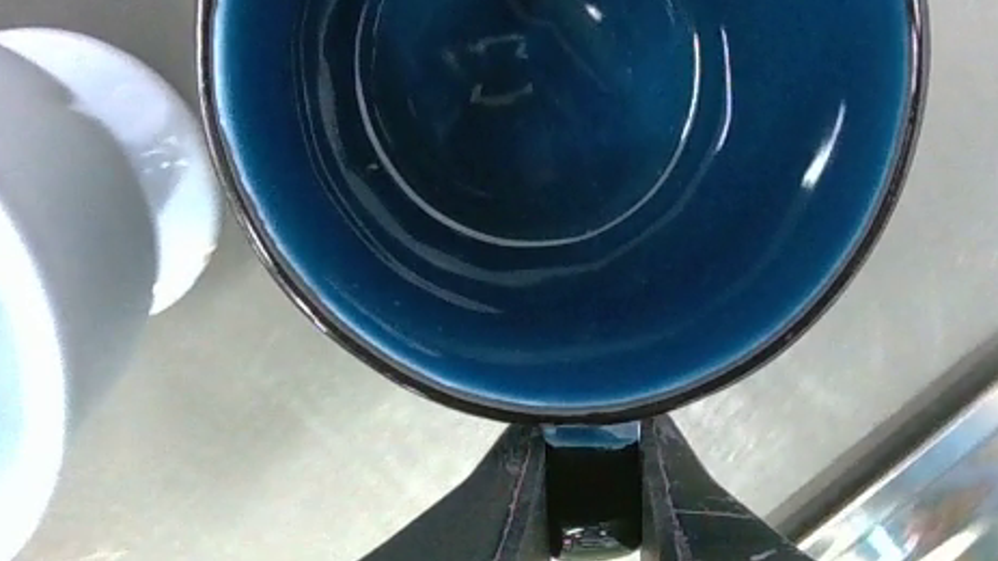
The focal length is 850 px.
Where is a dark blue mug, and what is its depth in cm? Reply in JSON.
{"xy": [563, 76], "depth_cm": 15.3}
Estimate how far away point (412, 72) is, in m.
0.15
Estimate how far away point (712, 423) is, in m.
0.22
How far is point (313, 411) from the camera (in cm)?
20.7
